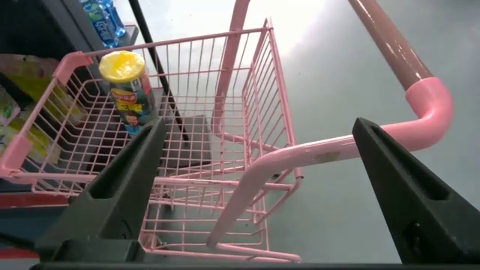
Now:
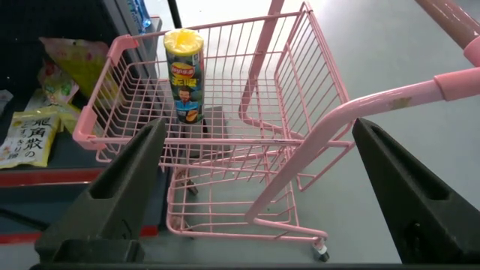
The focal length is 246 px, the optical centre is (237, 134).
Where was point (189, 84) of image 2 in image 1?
[135, 109]
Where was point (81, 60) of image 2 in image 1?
[33, 76]
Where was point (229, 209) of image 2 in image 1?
[205, 225]
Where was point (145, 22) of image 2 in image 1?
[119, 30]
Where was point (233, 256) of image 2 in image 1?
out of view
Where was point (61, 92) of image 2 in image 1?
[3, 114]
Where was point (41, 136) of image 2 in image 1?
out of view
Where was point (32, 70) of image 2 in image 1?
out of view
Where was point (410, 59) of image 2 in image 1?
hidden
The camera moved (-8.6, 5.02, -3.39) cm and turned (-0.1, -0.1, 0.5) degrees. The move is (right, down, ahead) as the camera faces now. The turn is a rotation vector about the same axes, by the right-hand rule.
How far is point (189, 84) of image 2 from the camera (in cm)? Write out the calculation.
In image 1: (135, 109)
Lens distortion: small
With the camera's turn undone = (135, 109) rotated by (0.1, 0.1, -0.5) degrees = (135, 109)
Disparity in x = 135 - 189 = -54 px
Pixels from centre = 135 - 237 = -102 px
Depth = (focal length * move right - pixels from centre * move ahead) / disparity = (246 * (-8.6) - (-102) * (-3.39)) / (-54) = (-2115.6 - 345.78) / (-54) = -2461.38 / (-54) = 45.6 cm
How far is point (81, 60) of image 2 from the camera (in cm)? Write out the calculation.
In image 1: (33, 76)
Lens distortion: small
With the camera's turn undone = (33, 76) rotated by (0.1, 0.1, -0.5) degrees = (33, 77)
Disparity in x = 33 - 81 = -48 px
Pixels from centre = 33 - 237 = -204 px
Depth = (focal length * move right - pixels from centre * move ahead) / disparity = (246 * (-8.6) - (-204) * (-3.39)) / (-48) = (-2115.6 - 691.56) / (-48) = -2807.16 / (-48) = 58.5 cm
